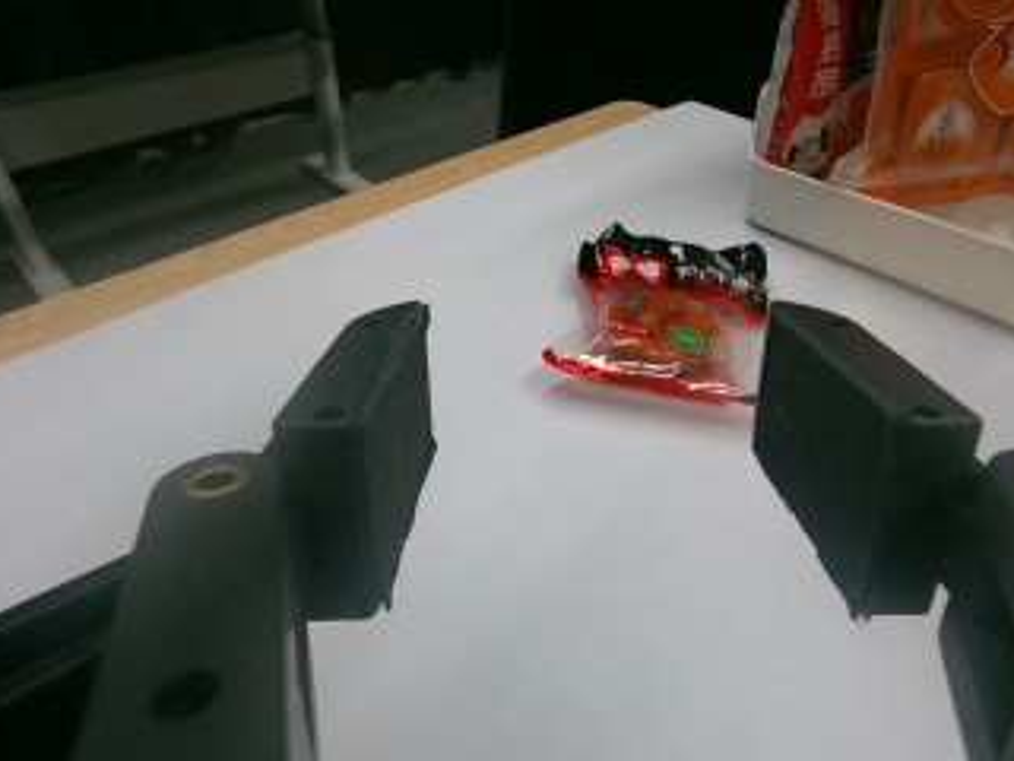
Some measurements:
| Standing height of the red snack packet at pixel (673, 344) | 2.2 cm |
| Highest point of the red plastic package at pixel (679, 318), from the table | 2.2 cm |
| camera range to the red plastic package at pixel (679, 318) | 36.9 cm |
